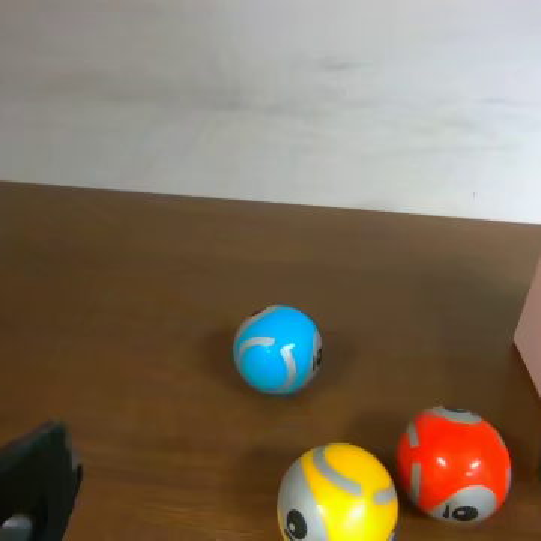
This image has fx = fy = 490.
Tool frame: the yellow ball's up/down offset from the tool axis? down: 11.8 centimetres
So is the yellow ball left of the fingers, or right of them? right
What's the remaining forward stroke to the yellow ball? about 7.9 centimetres
